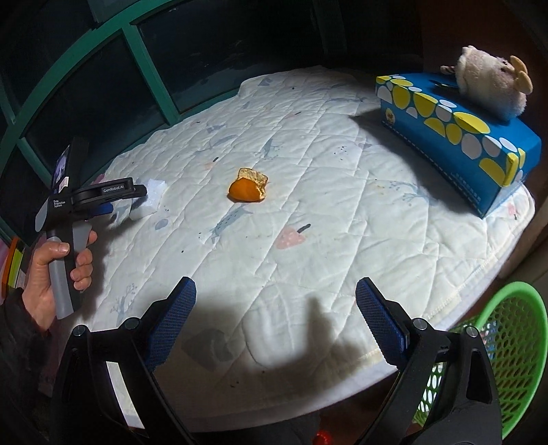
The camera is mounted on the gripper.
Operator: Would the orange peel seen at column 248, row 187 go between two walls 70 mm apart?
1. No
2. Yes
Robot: 2.
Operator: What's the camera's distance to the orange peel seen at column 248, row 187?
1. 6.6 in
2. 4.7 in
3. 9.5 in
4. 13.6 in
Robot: 3.
